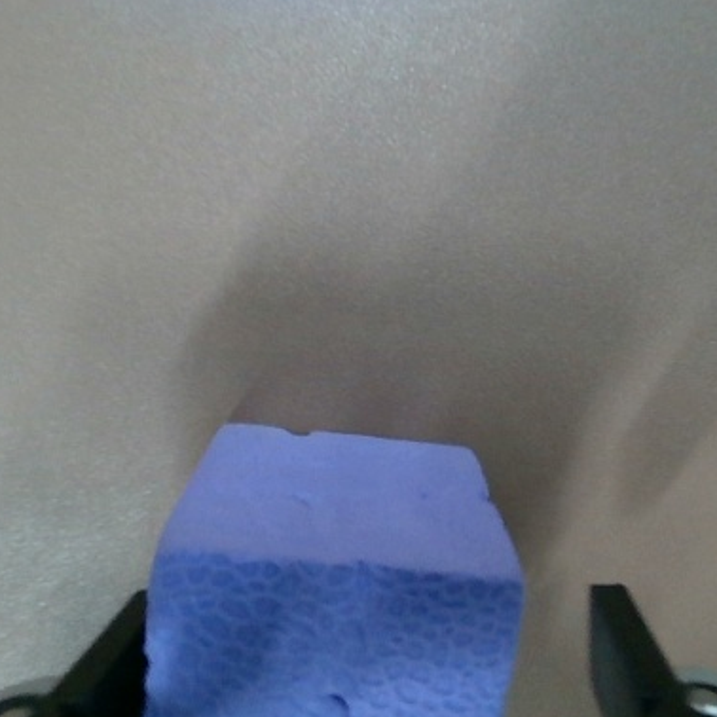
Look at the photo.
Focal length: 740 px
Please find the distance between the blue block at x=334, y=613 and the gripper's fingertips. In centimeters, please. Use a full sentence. The straight-line distance between the gripper tips and the blue block at x=334, y=613 is 5.5 cm.
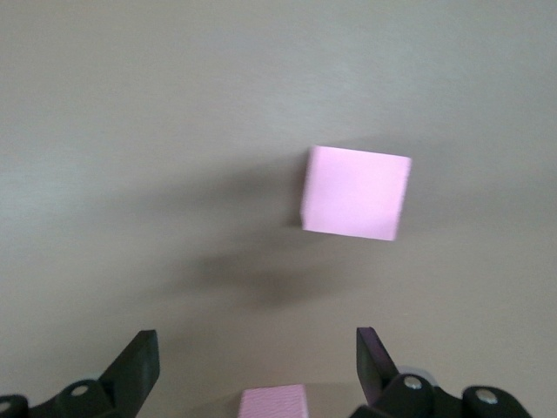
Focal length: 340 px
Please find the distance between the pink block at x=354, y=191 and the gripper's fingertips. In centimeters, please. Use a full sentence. The straight-line distance between the gripper tips and the pink block at x=354, y=191 is 12.2 cm.
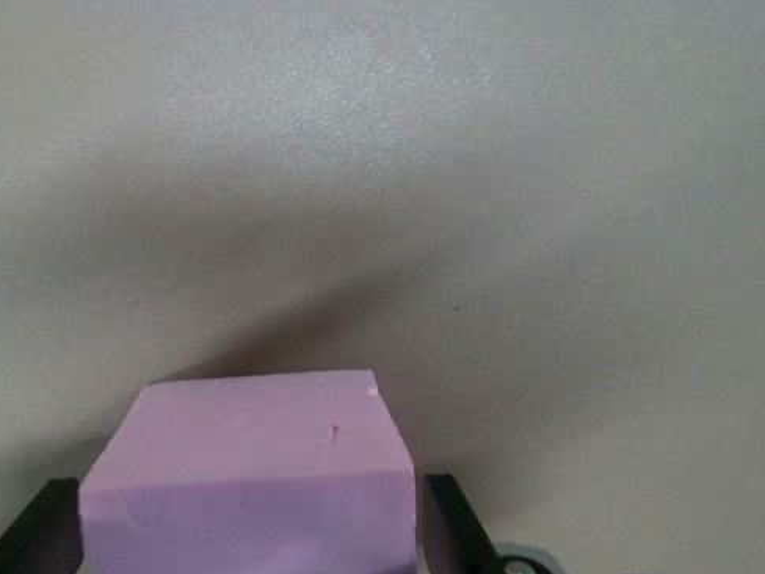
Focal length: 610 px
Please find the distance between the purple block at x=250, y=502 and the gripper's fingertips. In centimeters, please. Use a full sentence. The straight-line distance between the gripper tips and the purple block at x=250, y=502 is 4.8 cm.
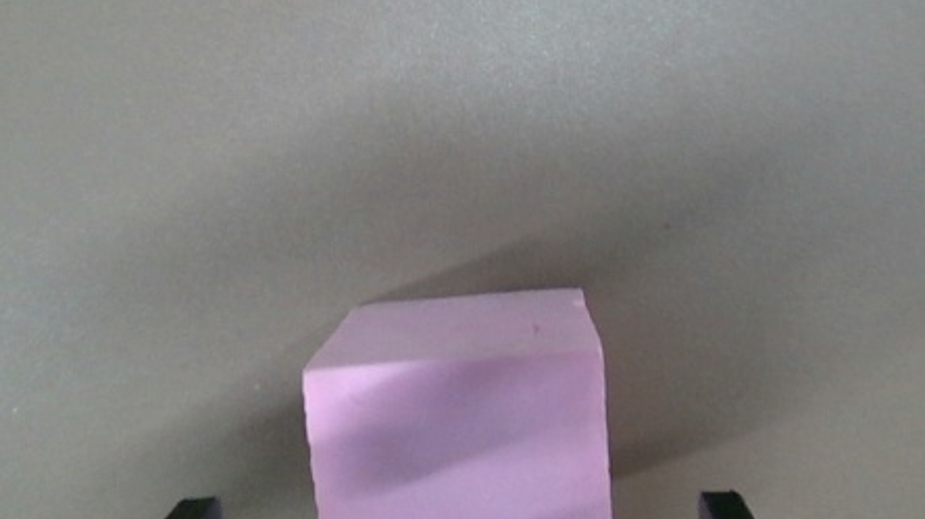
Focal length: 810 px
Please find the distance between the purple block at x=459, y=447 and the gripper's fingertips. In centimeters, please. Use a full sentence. The straight-line distance between the gripper tips and the purple block at x=459, y=447 is 1.5 cm.
